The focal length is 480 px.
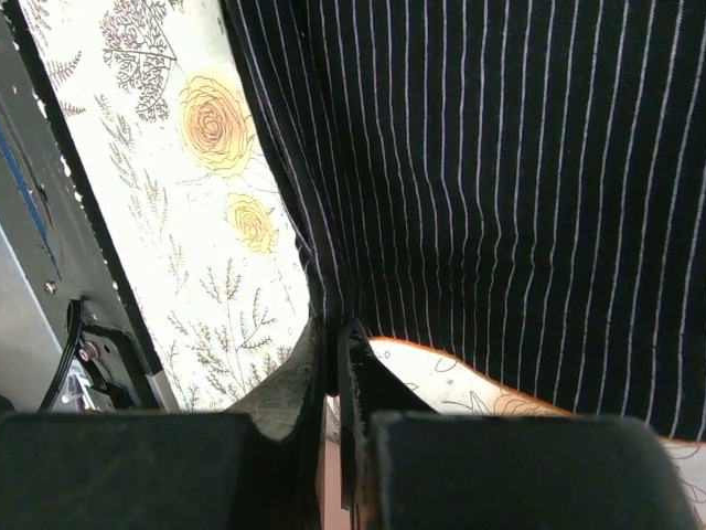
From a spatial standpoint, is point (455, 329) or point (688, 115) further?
point (455, 329)

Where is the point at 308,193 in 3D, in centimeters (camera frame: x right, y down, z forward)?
(-1.4, -2.2, 14.8)

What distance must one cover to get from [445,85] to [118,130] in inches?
6.46

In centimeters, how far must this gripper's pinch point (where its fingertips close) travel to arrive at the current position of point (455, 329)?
4.6

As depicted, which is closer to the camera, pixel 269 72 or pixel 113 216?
pixel 269 72

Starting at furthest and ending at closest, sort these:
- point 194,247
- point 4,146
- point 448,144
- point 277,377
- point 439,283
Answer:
1. point 4,146
2. point 194,247
3. point 439,283
4. point 448,144
5. point 277,377

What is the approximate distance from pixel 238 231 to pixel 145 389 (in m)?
0.17

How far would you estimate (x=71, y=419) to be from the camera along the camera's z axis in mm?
34

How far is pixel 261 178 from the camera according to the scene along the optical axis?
0.19m

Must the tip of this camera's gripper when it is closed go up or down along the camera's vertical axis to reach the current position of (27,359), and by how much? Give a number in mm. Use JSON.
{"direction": "down", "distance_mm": 70}

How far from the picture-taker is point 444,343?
0.17 metres

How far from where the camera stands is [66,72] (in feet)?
0.74

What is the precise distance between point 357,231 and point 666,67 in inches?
3.75

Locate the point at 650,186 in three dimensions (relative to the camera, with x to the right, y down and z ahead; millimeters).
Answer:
(74, -20, 121)

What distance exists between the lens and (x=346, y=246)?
16.5cm

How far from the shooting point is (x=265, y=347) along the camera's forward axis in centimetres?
23.5

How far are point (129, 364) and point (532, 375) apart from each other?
0.863 feet

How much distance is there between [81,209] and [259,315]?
13.4 cm

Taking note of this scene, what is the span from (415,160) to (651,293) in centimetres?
7.6

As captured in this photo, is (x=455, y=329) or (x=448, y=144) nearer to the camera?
(x=448, y=144)

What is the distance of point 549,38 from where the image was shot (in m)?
0.12

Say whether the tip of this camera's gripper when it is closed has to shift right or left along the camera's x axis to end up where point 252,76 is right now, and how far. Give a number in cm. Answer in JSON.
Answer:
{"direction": "left", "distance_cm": 2.6}

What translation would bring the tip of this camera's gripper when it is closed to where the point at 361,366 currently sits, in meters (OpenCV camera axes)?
(0.008, 0.001, -0.048)

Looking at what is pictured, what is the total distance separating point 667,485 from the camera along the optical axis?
32mm

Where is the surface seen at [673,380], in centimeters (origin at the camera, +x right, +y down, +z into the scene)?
(8.9, 3.2, 13.5)

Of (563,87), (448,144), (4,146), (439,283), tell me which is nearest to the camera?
(563,87)

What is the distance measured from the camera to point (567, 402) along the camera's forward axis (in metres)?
0.15
